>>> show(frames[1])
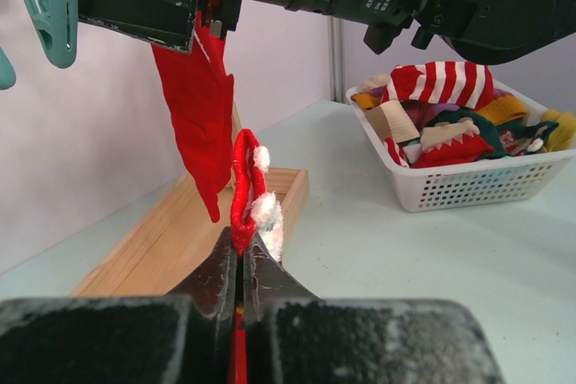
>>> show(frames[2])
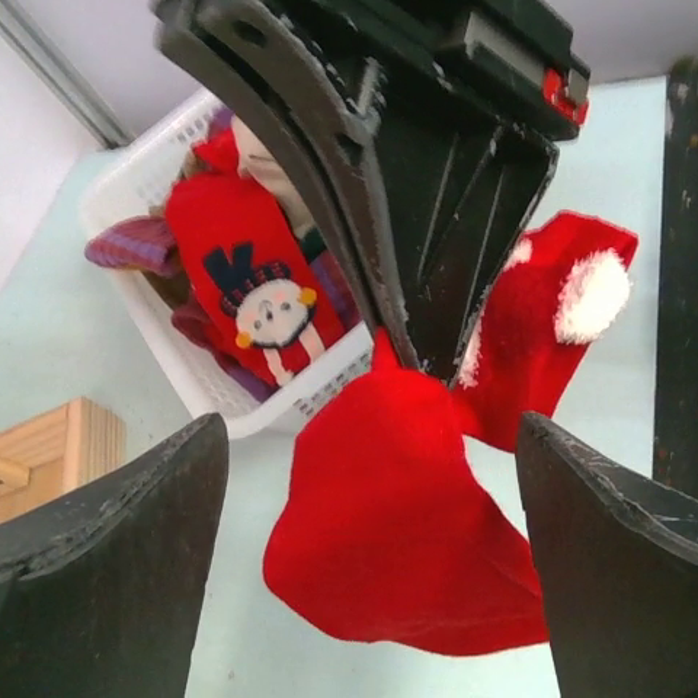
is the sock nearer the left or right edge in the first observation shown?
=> right
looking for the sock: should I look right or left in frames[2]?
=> right
